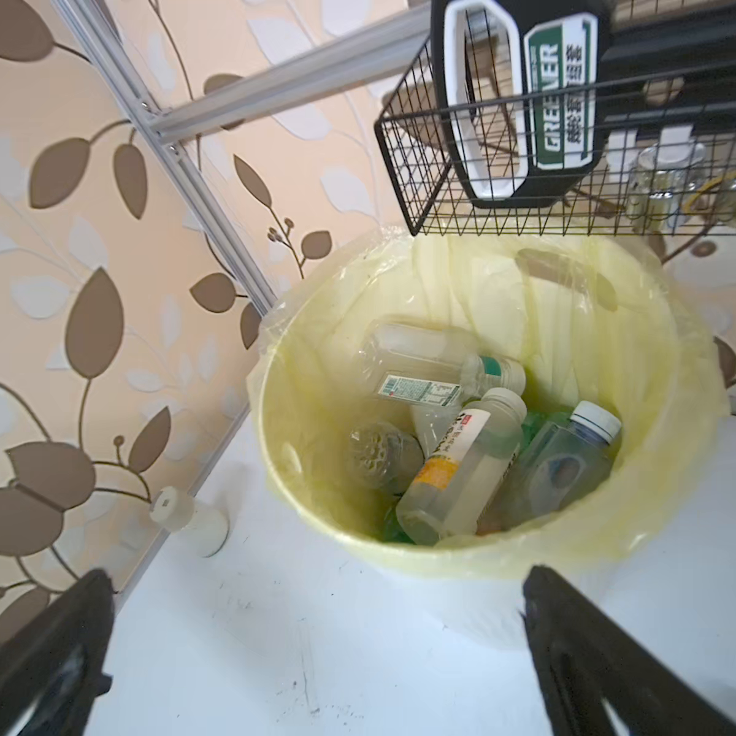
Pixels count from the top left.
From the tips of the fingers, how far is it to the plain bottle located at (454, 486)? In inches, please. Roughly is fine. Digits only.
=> 10
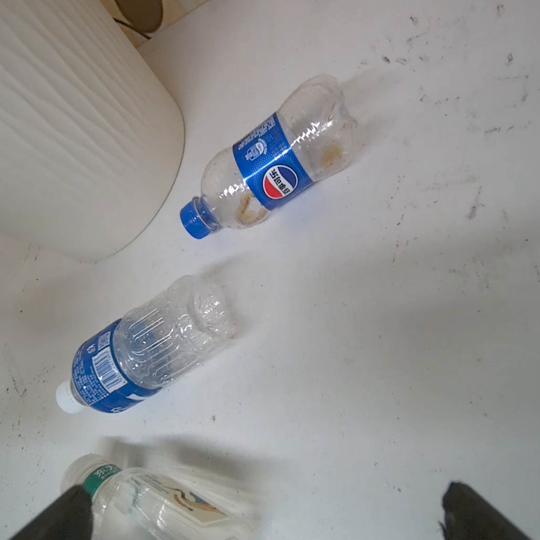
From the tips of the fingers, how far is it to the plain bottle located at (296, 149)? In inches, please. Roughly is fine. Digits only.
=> 9
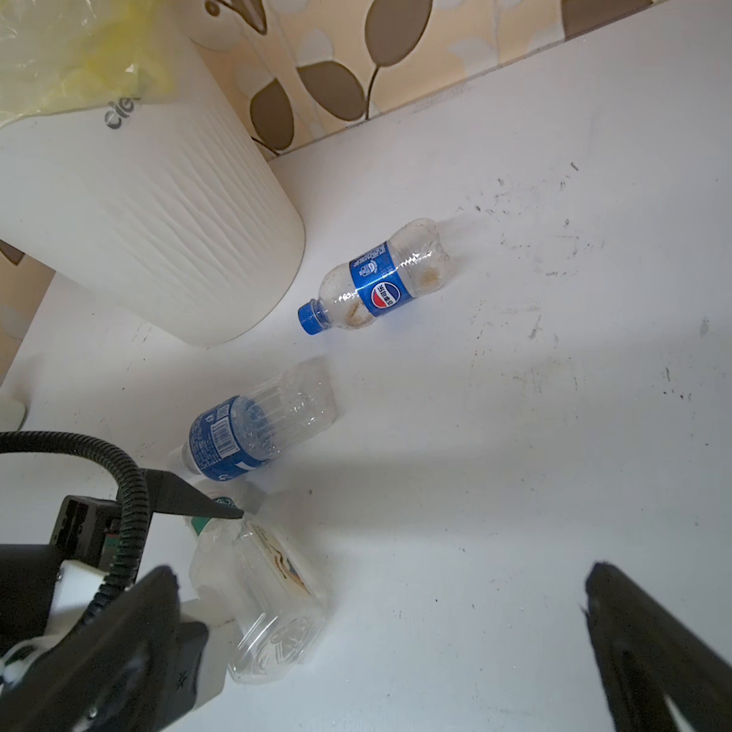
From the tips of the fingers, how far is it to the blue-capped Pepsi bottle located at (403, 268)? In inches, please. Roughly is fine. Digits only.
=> 12
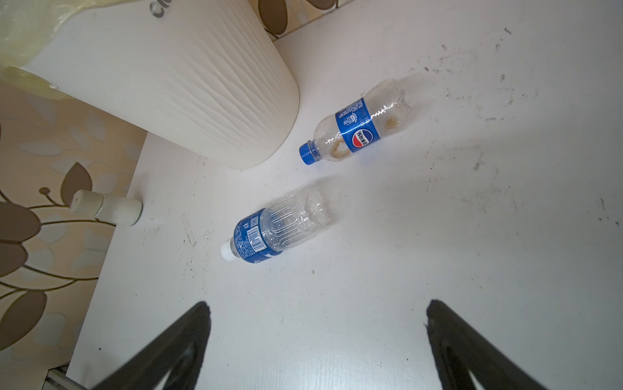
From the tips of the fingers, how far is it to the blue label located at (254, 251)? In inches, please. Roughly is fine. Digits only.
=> 8
